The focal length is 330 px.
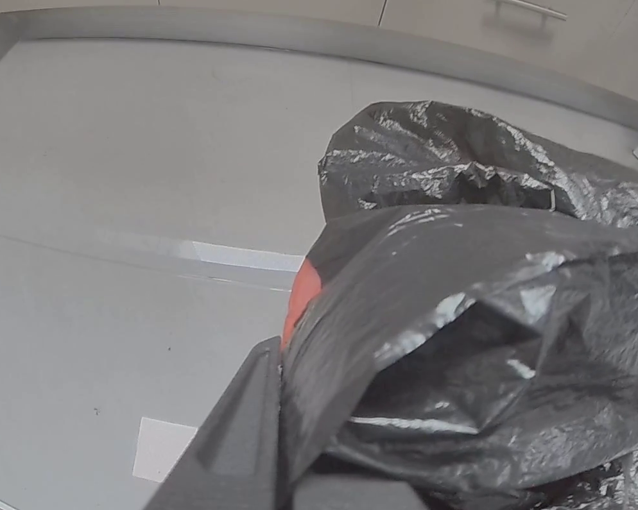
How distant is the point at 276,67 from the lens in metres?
0.537

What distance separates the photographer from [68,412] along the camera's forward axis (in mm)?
291

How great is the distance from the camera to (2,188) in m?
0.355

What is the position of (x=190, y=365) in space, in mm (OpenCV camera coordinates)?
(-132, 122, 341)

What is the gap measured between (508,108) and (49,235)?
845 mm

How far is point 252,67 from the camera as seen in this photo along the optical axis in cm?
52.7

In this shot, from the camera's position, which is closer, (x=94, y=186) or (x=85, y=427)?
(x=85, y=427)

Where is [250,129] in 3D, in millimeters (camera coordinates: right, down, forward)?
(-103, -188, 470)

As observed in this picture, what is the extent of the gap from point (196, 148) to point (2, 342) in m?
0.367

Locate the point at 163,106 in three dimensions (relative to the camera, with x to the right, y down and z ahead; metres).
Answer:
(-0.251, -0.232, 0.459)

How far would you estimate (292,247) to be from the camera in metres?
0.413

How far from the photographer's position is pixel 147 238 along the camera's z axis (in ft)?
1.246

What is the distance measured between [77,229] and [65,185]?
80 millimetres

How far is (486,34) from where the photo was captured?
0.459m

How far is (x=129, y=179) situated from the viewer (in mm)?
403

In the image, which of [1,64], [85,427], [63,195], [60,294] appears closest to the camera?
[85,427]

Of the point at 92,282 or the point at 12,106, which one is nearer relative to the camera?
the point at 92,282

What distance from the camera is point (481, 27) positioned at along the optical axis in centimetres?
44.7

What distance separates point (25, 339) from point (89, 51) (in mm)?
554

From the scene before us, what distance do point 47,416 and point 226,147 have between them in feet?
1.357

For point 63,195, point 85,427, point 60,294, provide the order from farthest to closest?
point 63,195 > point 60,294 > point 85,427

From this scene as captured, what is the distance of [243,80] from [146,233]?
1.048 ft

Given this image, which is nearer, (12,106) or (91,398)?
(91,398)
